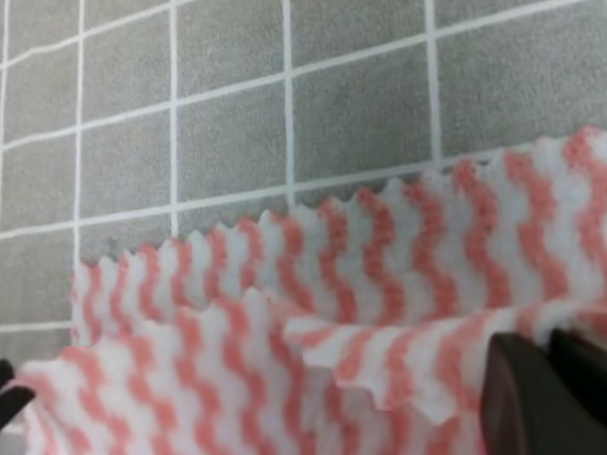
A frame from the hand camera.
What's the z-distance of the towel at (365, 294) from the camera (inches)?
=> That's 7.0 inches.
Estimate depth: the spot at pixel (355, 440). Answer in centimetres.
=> It's roughly 15.6 centimetres from the lens.
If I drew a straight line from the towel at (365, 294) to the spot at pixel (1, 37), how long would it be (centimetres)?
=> Looks like 21.3 centimetres.
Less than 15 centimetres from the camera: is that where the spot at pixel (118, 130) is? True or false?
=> False.
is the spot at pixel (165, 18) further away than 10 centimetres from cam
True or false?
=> True.
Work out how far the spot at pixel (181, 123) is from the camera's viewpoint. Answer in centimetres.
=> That's 22.4 centimetres.
